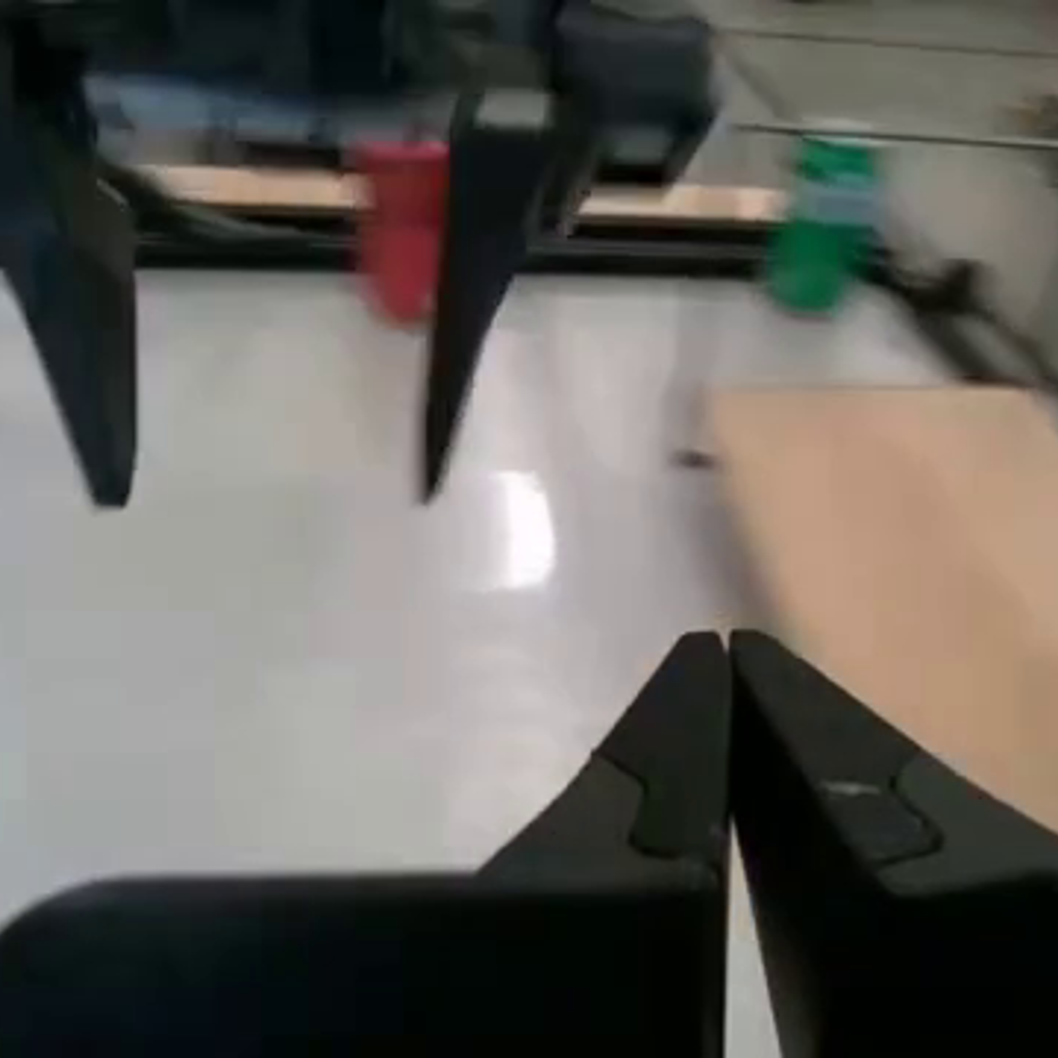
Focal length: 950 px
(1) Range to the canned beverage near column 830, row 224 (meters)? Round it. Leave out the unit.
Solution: 0.63
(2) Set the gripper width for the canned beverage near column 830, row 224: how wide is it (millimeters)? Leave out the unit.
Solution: 60
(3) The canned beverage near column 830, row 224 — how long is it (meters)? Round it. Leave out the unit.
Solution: 0.12
